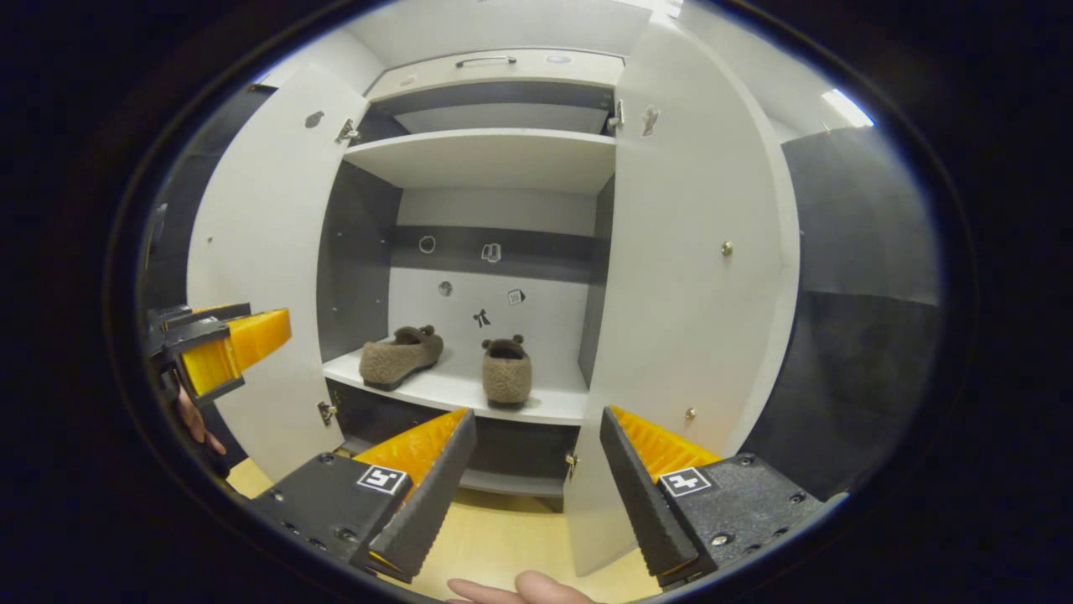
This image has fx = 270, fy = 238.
[request] I'd like to know the width of the brown fuzzy shoe at column 508, row 366.
(A) 13.8 cm (B) 6.8 cm
[reply] (B)
[request] How much distance separates the camera from the brown fuzzy shoe at column 508, row 366?
(A) 9.2 cm (B) 69.3 cm (C) 35.3 cm (D) 18.0 cm
[reply] (C)
